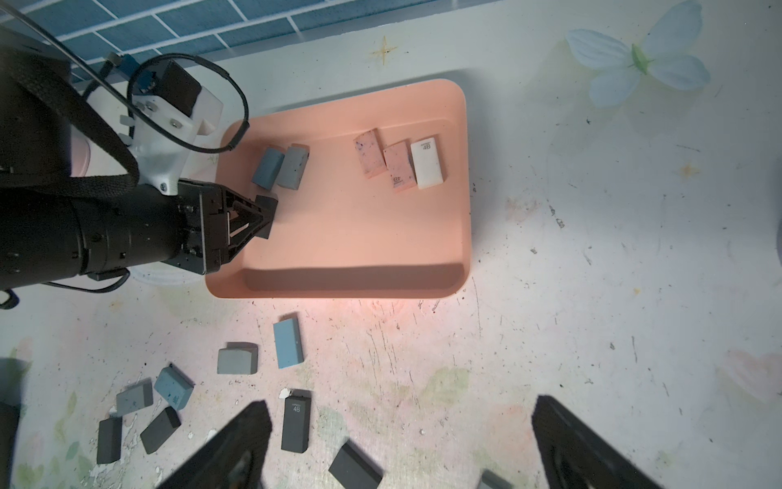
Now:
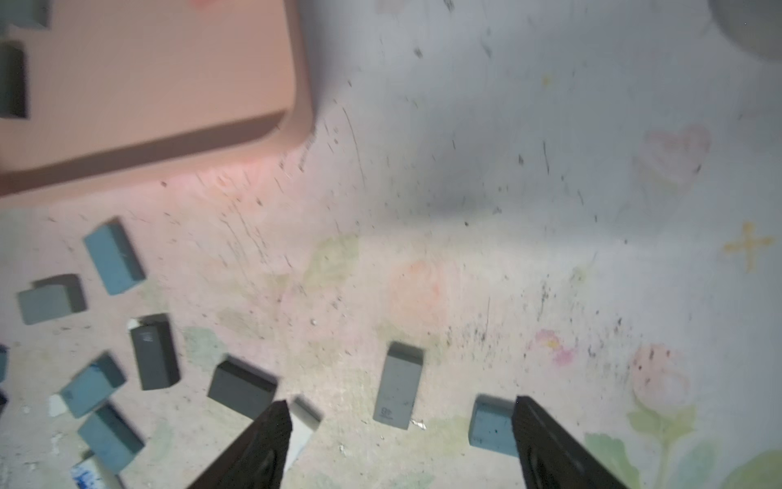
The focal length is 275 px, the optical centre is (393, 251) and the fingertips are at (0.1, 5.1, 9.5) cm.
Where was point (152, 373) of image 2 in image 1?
[292, 438]
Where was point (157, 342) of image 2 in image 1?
[302, 414]
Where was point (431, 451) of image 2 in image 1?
out of view
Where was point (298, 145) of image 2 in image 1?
[441, 297]
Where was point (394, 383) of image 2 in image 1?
out of view
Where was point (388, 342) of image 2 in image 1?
[482, 468]
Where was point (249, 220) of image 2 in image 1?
[388, 338]
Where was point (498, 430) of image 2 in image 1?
out of view
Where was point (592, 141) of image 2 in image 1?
[677, 345]
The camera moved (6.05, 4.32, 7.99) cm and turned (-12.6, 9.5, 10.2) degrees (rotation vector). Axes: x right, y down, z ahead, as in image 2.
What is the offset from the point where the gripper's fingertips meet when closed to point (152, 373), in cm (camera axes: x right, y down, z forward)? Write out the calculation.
Same point in image 1: (292, 438)
Lens distortion: small
With the camera's turn undone = (292, 438) rotated by (12.6, -9.5, -10.2) degrees = (282, 386)
Parallax in x = 282 - 152 = 130 px
Pixels from centre = 282 - 393 = -111 px
Depth = (focal length * move right - pixels from centre * move ahead) / parallax = (275 * 6.05 - (-111) * 7.99) / 130 = (1663.75 - (-886.89)) / 130 = 2550.64 / 130 = 19.6 cm
Right of the camera: about -17.3 cm
Down from the camera: about 8.1 cm
From the fingertips = (right, down, depth) - fingertips = (-17.3, 8.1, 19.6) - (0.1, 5.1, 9.5) = (-17.4, 3.0, 10.1) cm
Between the fingers? no
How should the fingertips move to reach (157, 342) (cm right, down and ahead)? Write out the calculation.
Same point in image 1: (302, 414)
Lens distortion: small
With the camera's turn undone = (302, 414) rotated by (12.6, -9.5, -10.2) degrees = (286, 364)
Parallax in x = 286 - 157 = 129 px
Pixels from centre = 286 - 393 = -107 px
Depth = (focal length * move right - pixels from centre * move ahead) / parallax = (275 * 6.05 - (-107) * 7.99) / 129 = (1663.75 - (-854.93)) / 129 = 2518.68 / 129 = 19.5 cm
Right of the camera: about -16.8 cm
Down from the camera: about 6.0 cm
From the fingertips = (right, down, depth) - fingertips = (-16.8, 6.0, 19.5) - (0.1, 5.1, 9.5) = (-16.9, 0.9, 10.0) cm
Between the fingers? no
